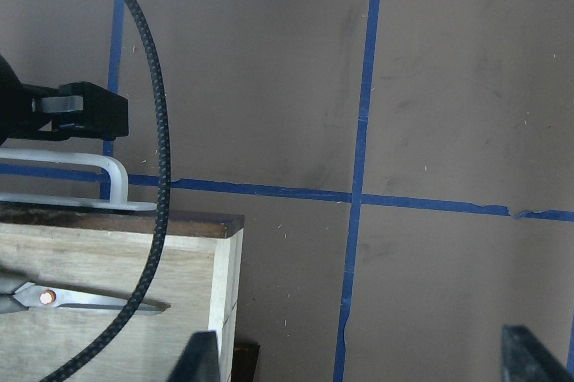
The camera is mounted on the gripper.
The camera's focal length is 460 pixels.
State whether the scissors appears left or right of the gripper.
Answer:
Left
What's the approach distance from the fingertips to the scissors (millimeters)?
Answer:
Around 155mm
